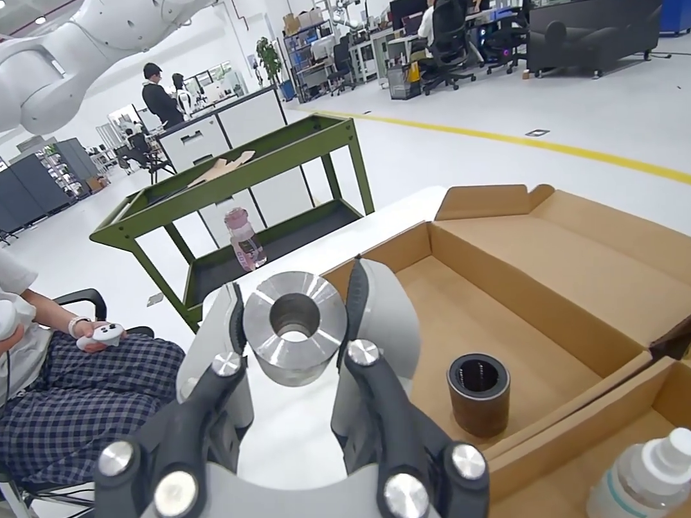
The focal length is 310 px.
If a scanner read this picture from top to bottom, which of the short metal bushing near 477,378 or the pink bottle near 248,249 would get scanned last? the short metal bushing
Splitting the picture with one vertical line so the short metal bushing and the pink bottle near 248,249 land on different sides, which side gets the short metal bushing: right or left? right
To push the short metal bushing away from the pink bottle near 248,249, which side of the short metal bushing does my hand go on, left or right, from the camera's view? left
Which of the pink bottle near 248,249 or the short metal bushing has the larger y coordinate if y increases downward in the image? the short metal bushing
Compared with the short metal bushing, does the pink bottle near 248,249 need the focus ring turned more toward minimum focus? no
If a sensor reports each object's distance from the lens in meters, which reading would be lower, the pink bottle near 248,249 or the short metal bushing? the short metal bushing
